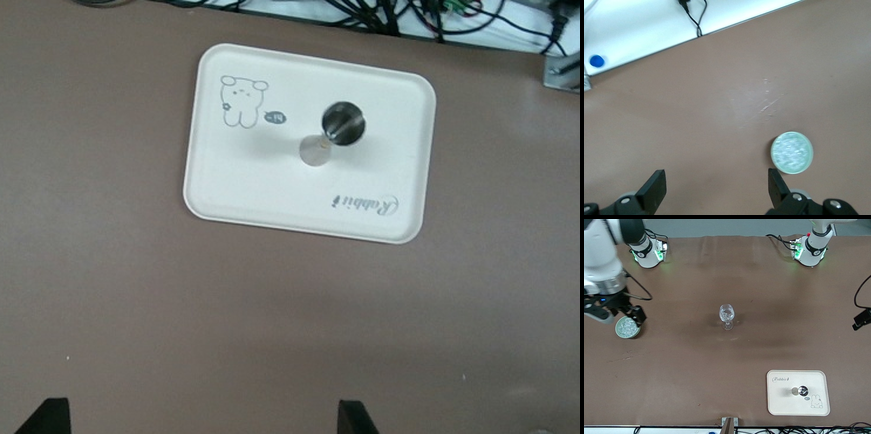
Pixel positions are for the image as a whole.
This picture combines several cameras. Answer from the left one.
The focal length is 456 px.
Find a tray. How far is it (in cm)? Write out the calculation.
Location: (240, 181)
Edges: (191, 128), (429, 159)
Apparent size = √((429 − 191)² + (159 − 128)²) = 240 px
Actual size ≈ 31.2 cm
Depth = focal length × actual size / apparent size = 456 × 31.2 / 240 = 59.3 cm
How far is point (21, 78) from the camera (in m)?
0.553
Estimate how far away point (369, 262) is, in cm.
58.9
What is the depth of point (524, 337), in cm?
60.8
